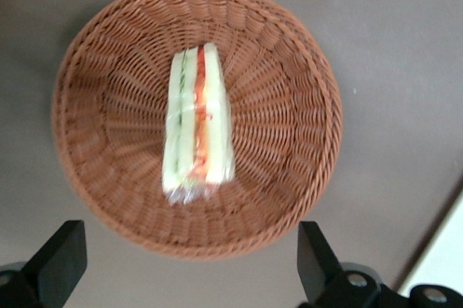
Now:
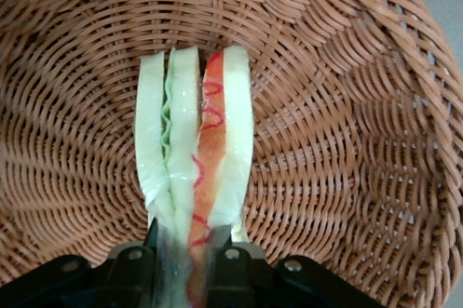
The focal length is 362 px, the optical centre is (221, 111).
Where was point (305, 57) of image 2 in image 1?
[252, 45]
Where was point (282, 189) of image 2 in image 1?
[254, 114]
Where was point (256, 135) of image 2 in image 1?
[235, 87]
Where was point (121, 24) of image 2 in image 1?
[161, 45]
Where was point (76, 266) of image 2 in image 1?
on the gripper
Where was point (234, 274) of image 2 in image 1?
on the gripper
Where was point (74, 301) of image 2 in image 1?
on the gripper
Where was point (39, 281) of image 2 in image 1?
on the gripper
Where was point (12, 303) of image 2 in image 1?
on the gripper
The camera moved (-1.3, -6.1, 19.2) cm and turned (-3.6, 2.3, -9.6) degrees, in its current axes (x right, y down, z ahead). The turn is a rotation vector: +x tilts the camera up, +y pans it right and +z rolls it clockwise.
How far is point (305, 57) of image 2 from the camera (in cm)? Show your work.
Match in image 1: (252, 45)
Lens distortion: small
With the camera's turn undone = (252, 45) rotated by (3.6, -2.3, 9.6) degrees = (250, 27)
Parallax in x = 250 - 305 = -55 px
Pixels from centre = 250 - 221 = 29 px
Depth = (focal length * move right - pixels from centre * move ahead) / parallax = (362 * (-1.3) - 29 * 19.2) / (-55) = (-470.6 - 556.8) / (-55) = -1027.4 / (-55) = 18.7 cm
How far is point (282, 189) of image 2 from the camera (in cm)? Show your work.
Match in image 1: (254, 114)
Lens distortion: small
With the camera's turn undone = (254, 114) rotated by (3.6, -2.3, 9.6) degrees = (240, 96)
Parallax in y = 96 - 189 = -93 px
Pixels from centre = 96 - 111 = -15 px
Depth = (focal length * move down - pixels from centre * move ahead) / parallax = (362 * (-6.1) - (-15) * 19.2) / (-93) = (-2208.2 - (-288)) / (-93) = -1920.2 / (-93) = 20.6 cm
